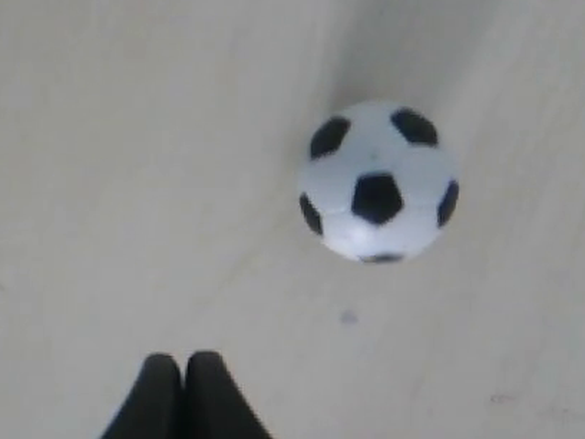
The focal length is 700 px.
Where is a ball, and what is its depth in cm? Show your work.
Pixel: (376, 181)
Endpoints: (379, 101), (379, 261)
Span in the image = 261 - 101 = 160 px
Actual span ≈ 3.4 cm
Depth = focal length × actual span / span in the image = 700 × 3.4 / 160 = 14.9 cm
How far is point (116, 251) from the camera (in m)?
0.179
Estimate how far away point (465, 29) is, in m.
0.167
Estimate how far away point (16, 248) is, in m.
0.177
